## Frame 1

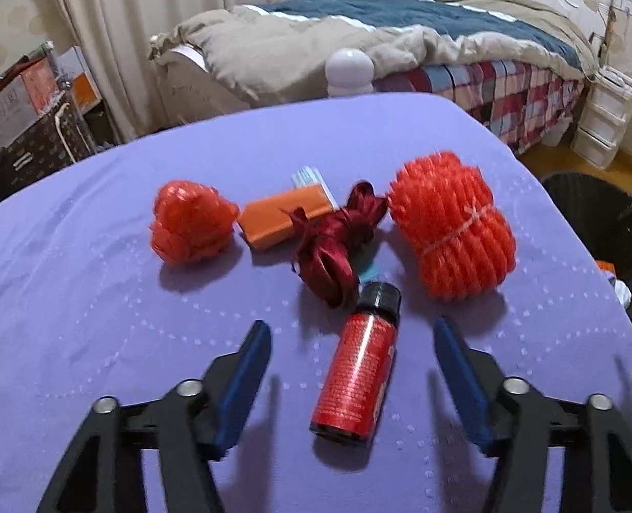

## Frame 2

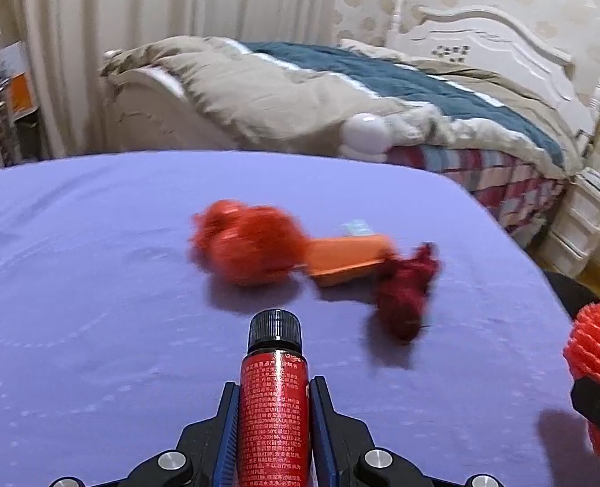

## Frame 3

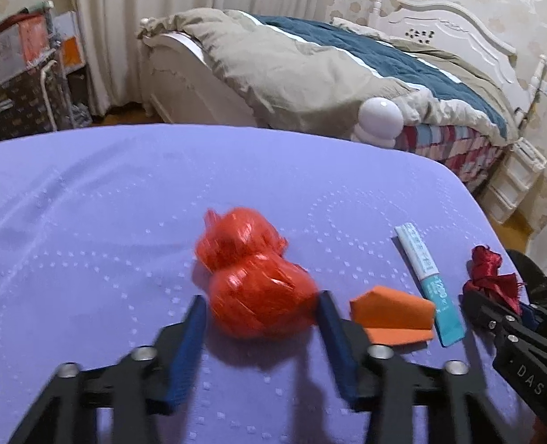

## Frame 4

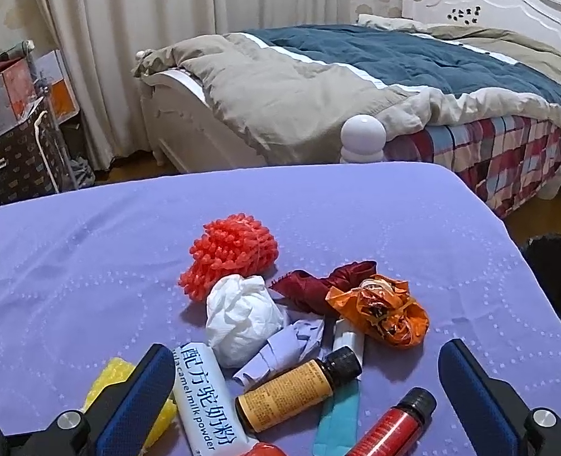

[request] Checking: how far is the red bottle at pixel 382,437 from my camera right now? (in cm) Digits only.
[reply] 14.4
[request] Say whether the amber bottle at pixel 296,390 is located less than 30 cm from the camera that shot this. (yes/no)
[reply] Yes
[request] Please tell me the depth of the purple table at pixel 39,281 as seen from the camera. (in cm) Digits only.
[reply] 27.9
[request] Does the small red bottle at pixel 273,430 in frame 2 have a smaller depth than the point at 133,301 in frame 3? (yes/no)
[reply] Yes
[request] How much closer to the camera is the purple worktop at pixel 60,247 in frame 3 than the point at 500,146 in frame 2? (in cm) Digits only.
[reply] 63.0
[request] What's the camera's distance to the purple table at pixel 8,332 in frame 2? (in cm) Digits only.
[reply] 14.4
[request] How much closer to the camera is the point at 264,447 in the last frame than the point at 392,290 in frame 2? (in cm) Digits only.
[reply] 4.0
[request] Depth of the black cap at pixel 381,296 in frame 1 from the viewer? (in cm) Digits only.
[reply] 13.1
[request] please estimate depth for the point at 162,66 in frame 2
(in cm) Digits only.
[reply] 85.6
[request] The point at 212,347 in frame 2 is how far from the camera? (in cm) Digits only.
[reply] 16.4
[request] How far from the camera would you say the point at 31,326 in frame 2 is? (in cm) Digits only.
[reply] 15.1
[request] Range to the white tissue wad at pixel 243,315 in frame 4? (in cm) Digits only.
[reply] 20.0
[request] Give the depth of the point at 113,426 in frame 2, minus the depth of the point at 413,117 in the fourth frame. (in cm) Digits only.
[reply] -37.4
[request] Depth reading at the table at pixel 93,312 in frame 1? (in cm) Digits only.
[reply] 16.5
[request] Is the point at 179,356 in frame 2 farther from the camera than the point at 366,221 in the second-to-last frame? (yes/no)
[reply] No
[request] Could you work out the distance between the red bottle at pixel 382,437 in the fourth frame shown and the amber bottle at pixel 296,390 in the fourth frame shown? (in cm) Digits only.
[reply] 5.3
